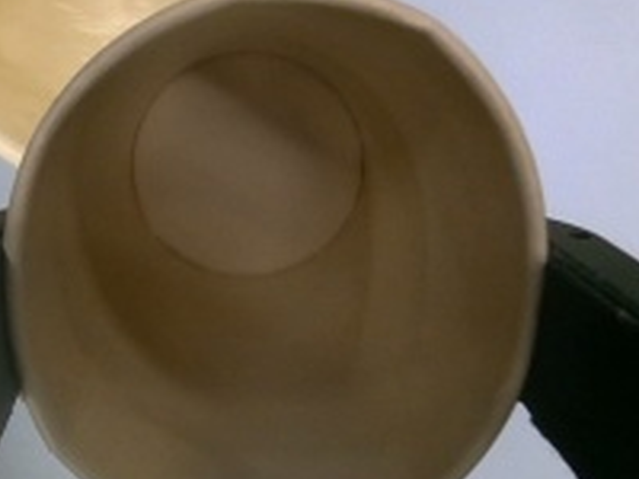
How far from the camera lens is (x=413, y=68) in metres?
0.09

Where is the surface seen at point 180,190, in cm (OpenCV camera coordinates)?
(-3.5, -1.2, 16.9)

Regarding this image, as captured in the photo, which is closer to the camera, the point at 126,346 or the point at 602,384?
the point at 602,384

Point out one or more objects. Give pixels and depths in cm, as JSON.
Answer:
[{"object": "cup", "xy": [273, 308], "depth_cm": 17.1}]

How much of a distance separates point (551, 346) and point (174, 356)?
0.251ft

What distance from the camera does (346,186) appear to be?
0.575 ft

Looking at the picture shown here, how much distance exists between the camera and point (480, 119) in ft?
0.29

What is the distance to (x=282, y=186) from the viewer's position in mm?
173

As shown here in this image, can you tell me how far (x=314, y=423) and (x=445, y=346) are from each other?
3.0 centimetres

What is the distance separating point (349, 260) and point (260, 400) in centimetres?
4.6

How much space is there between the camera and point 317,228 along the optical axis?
17.8cm

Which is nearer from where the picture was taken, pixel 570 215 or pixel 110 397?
pixel 110 397

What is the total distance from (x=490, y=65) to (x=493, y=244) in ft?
1.08

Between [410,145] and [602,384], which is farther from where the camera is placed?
[410,145]

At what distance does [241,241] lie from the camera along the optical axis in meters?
0.18

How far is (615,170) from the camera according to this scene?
1.428ft

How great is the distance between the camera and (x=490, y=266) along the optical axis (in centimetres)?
10.4

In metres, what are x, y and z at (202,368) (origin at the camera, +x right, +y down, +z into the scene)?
(-0.025, 0.027, 0.145)
